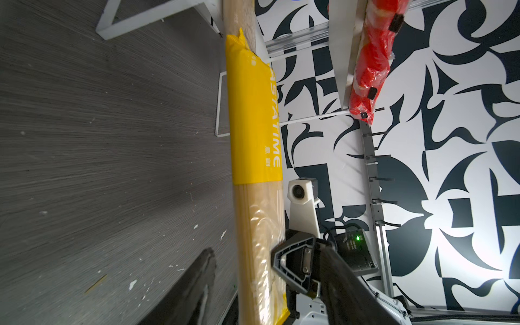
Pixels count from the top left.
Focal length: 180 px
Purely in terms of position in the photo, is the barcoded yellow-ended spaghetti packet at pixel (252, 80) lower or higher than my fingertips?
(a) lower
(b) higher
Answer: b
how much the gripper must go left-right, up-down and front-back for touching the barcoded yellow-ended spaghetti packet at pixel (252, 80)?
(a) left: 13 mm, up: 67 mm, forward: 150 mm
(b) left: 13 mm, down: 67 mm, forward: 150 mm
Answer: a
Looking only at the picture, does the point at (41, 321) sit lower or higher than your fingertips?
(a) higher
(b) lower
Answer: b
